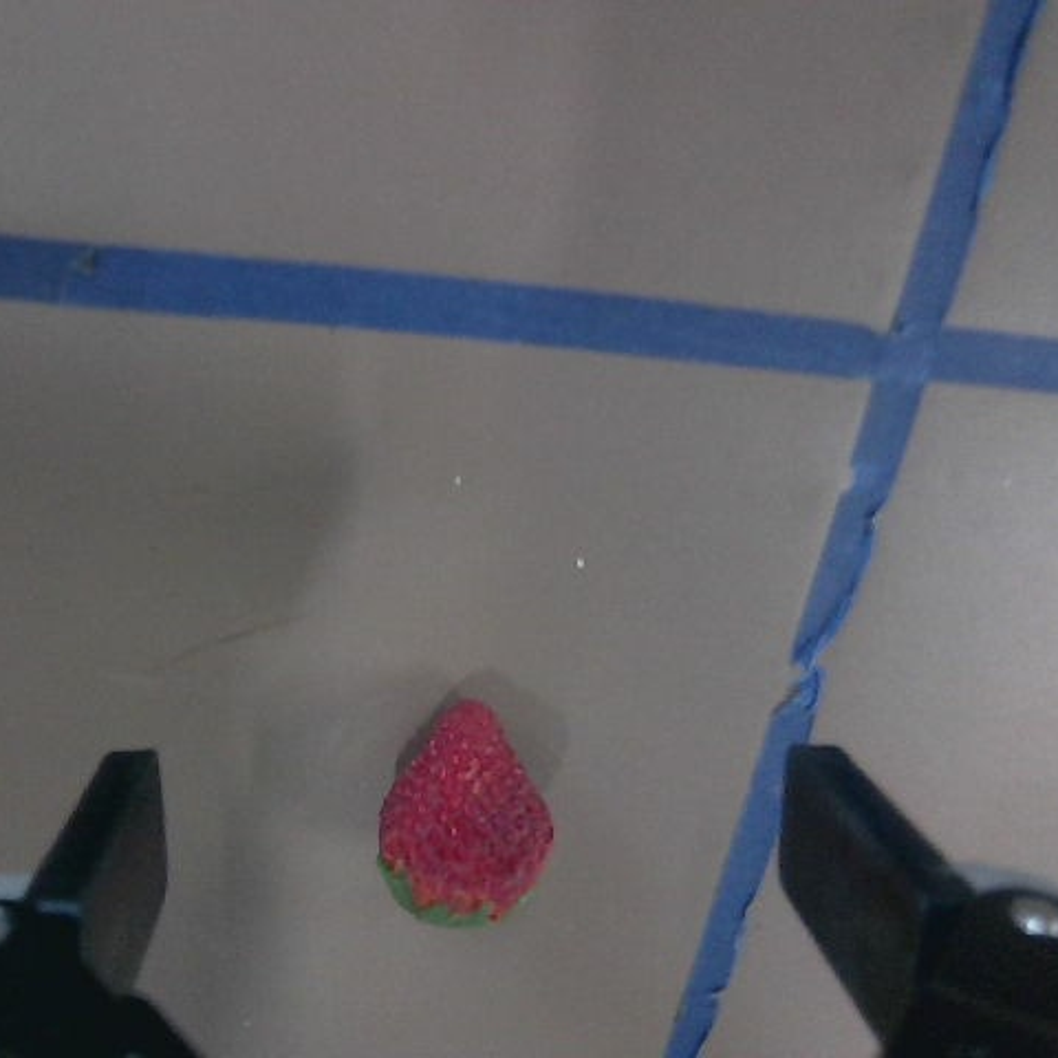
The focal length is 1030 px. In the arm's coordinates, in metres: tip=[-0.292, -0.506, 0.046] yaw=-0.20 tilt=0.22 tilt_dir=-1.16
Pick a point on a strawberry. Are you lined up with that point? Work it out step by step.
Strawberry: at (468, 825)
Where the gripper would land: (435, 663)
Offset right in the picture ≈ 0.002 m
Offset up in the picture ≈ -0.020 m
Picture right, in the arm's axes = (cos(yaw), sin(yaw)) = (cos(-0.20), sin(-0.20)) = (0.980, -0.199)
Picture up, in the arm's axes = (-sin(yaw), cos(yaw)) = (0.199, 0.980)
Move = offset right · picture right + offset up · picture up = 0.002 · (0.980, -0.199) + (-0.020) · (0.199, 0.980) = (-0.002, -0.020) m
Goal = tip + move = (-0.292, -0.506) + (-0.002, -0.020) = (-0.294, -0.526) m
Distance to move = √((-0.002)² + (-0.020)²) = 0.02010 m
Lined up (within 0.02 m)? 0.02010 ≥ 0.02, so no
